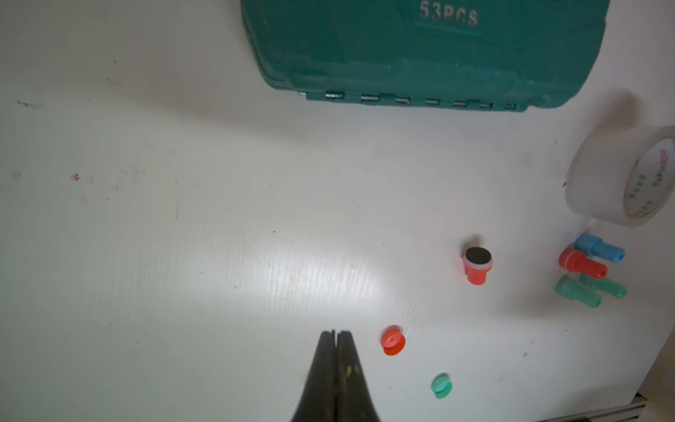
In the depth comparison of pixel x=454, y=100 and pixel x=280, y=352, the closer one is pixel x=454, y=100.
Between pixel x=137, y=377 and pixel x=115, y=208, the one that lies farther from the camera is pixel x=137, y=377.
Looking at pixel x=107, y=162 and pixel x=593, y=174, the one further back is pixel x=593, y=174.
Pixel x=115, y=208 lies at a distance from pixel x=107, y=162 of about 2.9 centimetres.
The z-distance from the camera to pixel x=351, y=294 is 23.0 centimetres.
